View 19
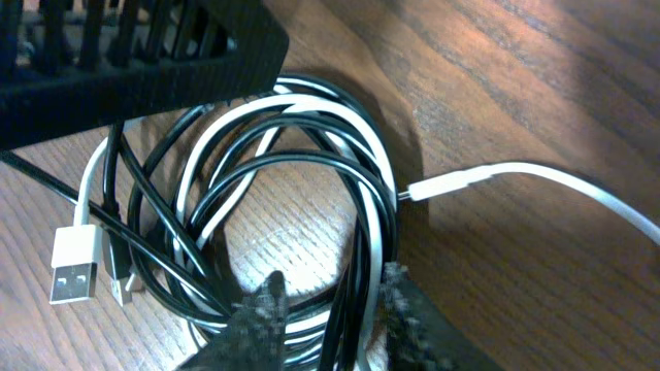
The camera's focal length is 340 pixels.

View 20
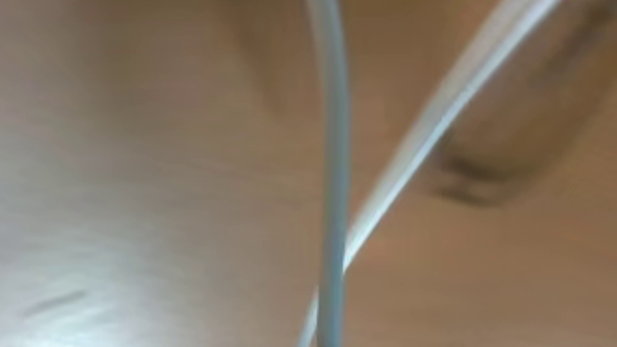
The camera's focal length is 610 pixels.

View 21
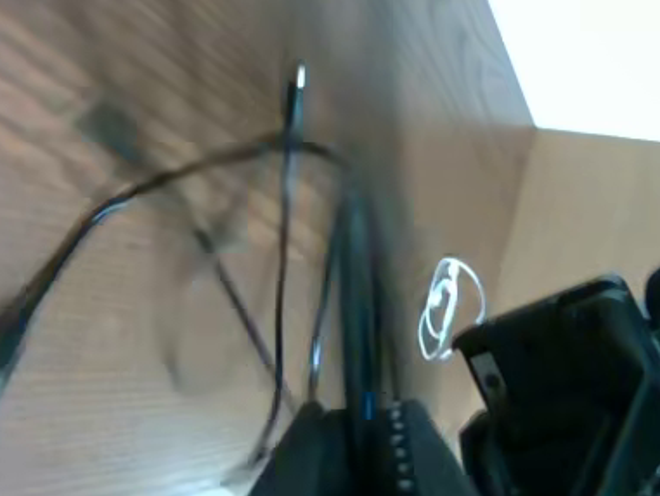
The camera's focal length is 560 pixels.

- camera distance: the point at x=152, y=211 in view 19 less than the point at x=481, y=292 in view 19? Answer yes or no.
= no
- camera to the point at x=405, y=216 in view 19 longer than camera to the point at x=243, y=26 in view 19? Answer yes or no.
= yes
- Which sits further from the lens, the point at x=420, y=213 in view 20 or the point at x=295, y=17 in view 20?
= point at x=420, y=213 in view 20
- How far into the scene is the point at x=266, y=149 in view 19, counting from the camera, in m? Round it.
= 0.13
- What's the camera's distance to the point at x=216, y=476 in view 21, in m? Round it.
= 0.38
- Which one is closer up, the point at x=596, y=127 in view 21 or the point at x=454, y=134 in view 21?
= point at x=454, y=134 in view 21
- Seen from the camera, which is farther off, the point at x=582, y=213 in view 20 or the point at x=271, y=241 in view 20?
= point at x=582, y=213 in view 20
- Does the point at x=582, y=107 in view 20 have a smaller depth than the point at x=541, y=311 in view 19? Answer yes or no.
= no
